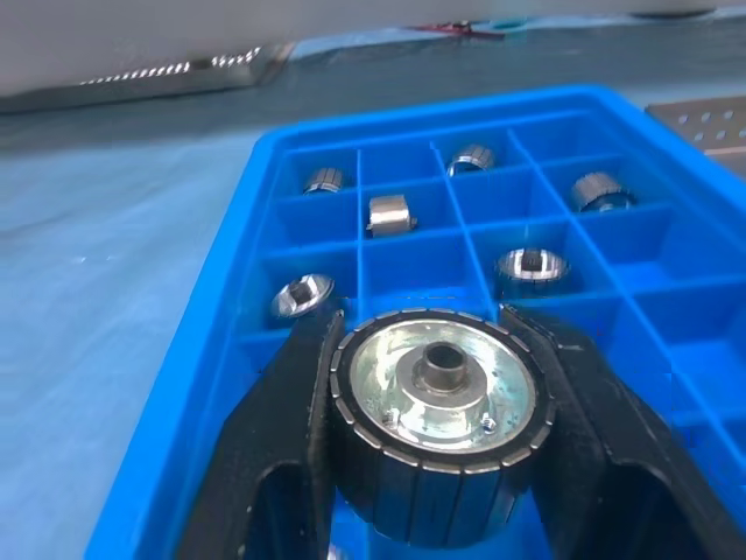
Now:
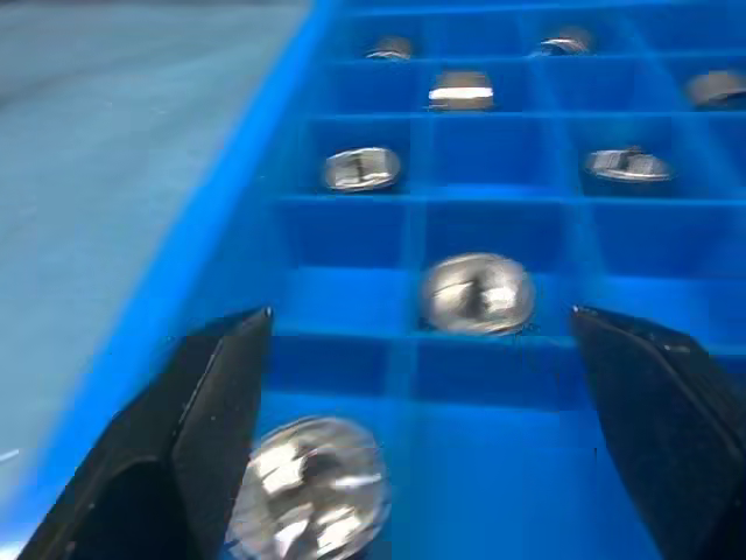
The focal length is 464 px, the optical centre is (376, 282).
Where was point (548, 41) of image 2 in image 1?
[459, 159]
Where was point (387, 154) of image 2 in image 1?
[328, 279]
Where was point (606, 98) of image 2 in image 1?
[511, 205]
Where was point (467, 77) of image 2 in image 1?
[391, 201]
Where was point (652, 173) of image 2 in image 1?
[553, 271]
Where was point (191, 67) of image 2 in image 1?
[146, 206]
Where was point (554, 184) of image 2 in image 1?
[474, 290]
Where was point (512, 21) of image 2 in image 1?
[424, 147]
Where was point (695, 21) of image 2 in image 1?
[571, 135]
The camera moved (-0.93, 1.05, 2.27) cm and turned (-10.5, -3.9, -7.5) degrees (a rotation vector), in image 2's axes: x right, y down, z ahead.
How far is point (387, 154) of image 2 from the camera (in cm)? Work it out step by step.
In image 1: (328, 279)
Lens distortion: small
With the camera's turn undone = (328, 279) rotated by (10.5, 3.9, 7.5) degrees = (366, 189)
Disparity in y = 189 - 154 = 35 px
Pixels from centre = 189 - 282 = -93 px
Depth = (focal length · move down - pixels from centre · move ahead) / disparity = (464 · 1.05 - (-93) · 2.27) / 35 = (487.2 - (-211.11)) / 35 = 698.31 / 35 = 20.0 cm
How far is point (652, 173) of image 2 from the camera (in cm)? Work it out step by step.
In image 1: (553, 271)
Lens distortion: small
With the camera's turn undone = (553, 271) rotated by (10.5, 3.9, 7.5) degrees = (599, 210)
Disparity in x = 599 - 652 = -53 px
Pixels from centre = 599 - 376 = 223 px
Depth = (focal length · move right - pixels from centre · move ahead) / disparity = (464 · (-0.93) - 223 · 2.27) / (-53) = (-431.52 - 506.21) / (-53) = -937.73 / (-53) = 17.7 cm
